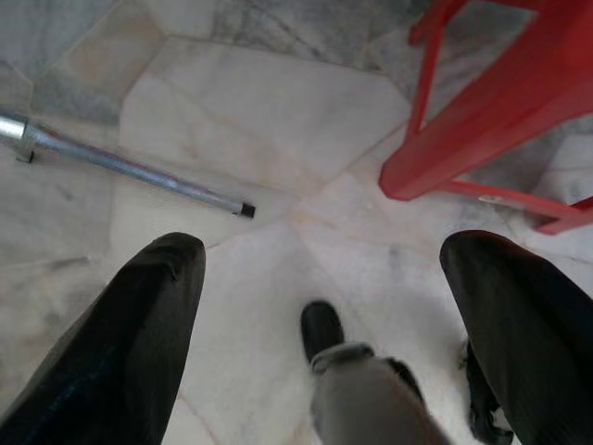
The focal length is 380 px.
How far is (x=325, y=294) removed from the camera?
64.7 cm

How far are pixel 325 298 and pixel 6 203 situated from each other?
0.58 m

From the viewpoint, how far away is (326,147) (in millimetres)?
669

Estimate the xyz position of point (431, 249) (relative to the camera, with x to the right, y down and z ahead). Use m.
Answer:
(0.226, 0.050, 0.655)

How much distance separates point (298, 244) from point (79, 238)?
383 mm

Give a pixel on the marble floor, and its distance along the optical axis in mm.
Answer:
[278, 139], 671 mm

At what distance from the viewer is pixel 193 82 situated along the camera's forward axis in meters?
0.68

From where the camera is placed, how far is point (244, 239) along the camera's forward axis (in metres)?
0.66

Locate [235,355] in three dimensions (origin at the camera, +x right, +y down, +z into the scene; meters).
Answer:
(-0.110, 0.227, 0.636)

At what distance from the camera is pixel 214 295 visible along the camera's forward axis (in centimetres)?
64.6

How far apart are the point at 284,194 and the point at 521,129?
15.70 inches

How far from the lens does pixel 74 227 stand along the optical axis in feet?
2.15

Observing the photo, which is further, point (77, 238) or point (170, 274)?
point (77, 238)

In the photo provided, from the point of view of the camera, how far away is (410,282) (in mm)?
651

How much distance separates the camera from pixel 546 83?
289mm

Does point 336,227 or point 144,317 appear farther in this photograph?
point 336,227

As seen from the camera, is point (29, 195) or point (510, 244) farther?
point (29, 195)

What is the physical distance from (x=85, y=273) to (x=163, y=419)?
671 mm
